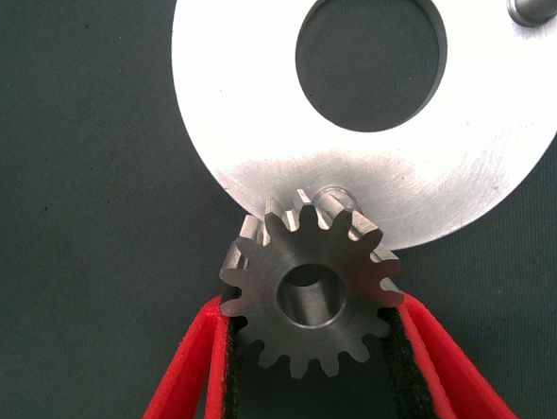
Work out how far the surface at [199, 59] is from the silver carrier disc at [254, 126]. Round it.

3 cm

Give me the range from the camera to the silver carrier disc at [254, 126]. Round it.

13 cm

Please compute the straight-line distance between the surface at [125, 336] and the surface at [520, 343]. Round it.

16 cm

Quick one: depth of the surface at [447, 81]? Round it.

12 cm

